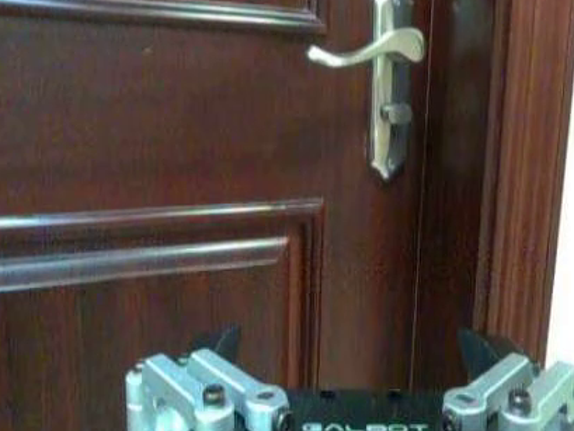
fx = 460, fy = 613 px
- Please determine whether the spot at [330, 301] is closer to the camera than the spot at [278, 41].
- nope
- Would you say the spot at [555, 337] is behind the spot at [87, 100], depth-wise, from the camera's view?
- yep
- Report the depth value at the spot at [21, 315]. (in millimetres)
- about 428mm
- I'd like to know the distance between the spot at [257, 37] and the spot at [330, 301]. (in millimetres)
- about 227mm
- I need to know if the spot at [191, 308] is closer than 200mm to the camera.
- nope
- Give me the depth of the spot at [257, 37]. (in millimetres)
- about 439mm
